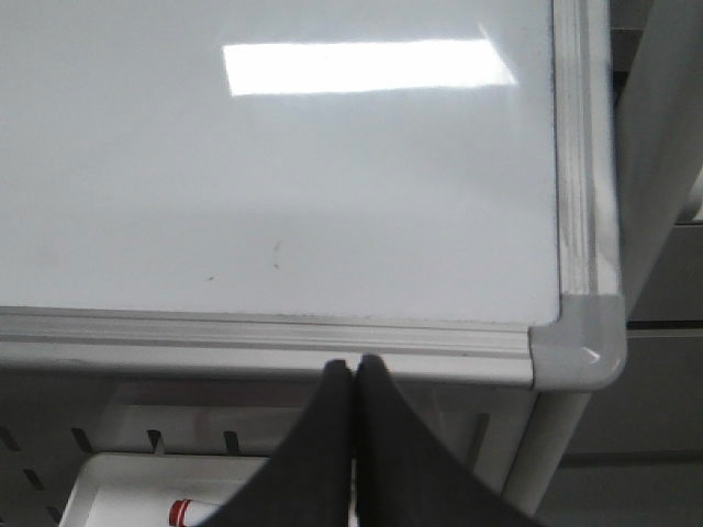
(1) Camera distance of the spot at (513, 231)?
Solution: 186 mm or so.
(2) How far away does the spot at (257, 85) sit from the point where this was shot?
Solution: Estimated at 197 mm.
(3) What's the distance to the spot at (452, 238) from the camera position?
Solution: It's 186 mm away.
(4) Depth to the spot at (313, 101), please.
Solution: Close to 196 mm.
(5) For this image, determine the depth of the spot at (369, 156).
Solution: That's 193 mm.
